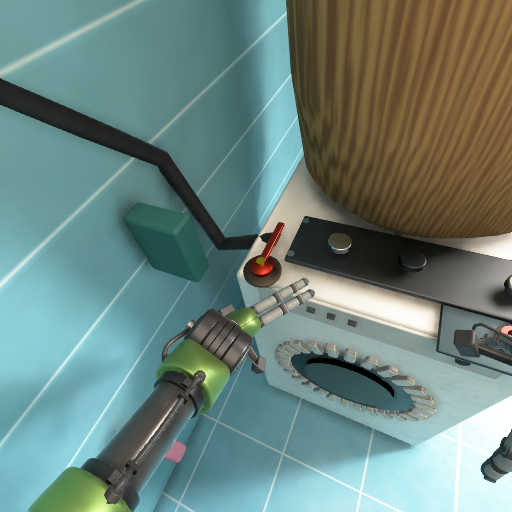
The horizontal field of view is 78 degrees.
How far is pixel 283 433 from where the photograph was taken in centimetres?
127.7

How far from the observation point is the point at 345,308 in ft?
2.140

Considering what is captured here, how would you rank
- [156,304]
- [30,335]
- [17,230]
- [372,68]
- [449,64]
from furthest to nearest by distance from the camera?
[156,304]
[30,335]
[17,230]
[372,68]
[449,64]

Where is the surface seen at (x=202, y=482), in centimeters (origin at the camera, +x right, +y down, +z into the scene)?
(-20.6, 87.1, 120.7)

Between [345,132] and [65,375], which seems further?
[65,375]

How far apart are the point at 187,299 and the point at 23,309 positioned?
51.6 cm

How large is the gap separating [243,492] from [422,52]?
1.403 meters

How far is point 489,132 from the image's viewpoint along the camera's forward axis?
43.6cm

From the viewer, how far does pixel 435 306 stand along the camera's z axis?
0.627 m

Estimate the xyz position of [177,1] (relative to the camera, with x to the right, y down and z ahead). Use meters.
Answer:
(-0.164, -0.532, 0.656)

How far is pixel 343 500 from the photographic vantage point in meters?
1.124

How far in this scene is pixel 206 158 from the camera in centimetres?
90.2

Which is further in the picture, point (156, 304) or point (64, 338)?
point (156, 304)

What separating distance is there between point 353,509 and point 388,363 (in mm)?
724

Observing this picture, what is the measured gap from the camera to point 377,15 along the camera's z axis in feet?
1.317

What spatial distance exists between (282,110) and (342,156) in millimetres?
841

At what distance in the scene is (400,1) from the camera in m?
0.376

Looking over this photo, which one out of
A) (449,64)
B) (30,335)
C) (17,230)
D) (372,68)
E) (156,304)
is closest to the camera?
(449,64)

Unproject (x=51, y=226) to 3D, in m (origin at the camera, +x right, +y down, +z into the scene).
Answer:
(-0.345, -0.050, 0.529)

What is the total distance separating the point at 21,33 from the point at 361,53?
0.467 metres

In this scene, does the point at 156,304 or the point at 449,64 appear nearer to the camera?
the point at 449,64

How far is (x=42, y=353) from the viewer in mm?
575

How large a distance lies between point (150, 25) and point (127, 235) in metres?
0.419
